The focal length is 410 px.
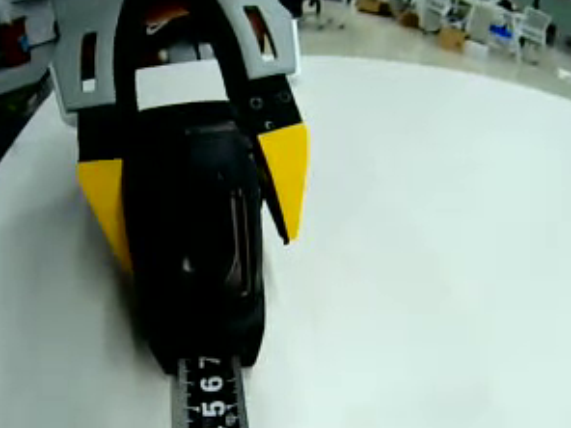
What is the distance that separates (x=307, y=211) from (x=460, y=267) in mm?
89

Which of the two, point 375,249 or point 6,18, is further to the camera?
point 6,18

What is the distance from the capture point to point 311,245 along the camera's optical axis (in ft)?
0.681

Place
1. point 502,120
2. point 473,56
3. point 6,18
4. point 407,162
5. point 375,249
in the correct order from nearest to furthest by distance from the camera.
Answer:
point 375,249 → point 407,162 → point 502,120 → point 6,18 → point 473,56

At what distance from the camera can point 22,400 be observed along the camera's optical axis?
12.8 centimetres

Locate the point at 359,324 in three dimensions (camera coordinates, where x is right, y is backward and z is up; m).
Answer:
(0.032, -0.168, -0.046)

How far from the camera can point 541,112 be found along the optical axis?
45.8cm

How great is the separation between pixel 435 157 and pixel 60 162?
28.6 cm

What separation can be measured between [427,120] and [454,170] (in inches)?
3.65

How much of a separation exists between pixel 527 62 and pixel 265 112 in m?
4.683

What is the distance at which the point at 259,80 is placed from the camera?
162 mm

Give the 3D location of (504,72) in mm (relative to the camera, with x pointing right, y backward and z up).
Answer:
(1969, -3165, 1375)

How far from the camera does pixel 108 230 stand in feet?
0.499

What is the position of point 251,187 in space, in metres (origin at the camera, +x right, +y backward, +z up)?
(-0.011, -0.131, 0.008)

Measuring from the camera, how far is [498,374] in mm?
150

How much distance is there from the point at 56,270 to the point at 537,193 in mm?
331

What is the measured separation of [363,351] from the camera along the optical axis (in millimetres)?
157

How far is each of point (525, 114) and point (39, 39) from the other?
3.621ft

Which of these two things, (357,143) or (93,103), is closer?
(93,103)

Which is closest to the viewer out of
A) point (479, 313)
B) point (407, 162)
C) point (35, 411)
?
point (35, 411)

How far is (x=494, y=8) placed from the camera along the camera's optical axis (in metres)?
3.297

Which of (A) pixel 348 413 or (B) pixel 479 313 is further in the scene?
(B) pixel 479 313

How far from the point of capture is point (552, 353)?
0.161 metres
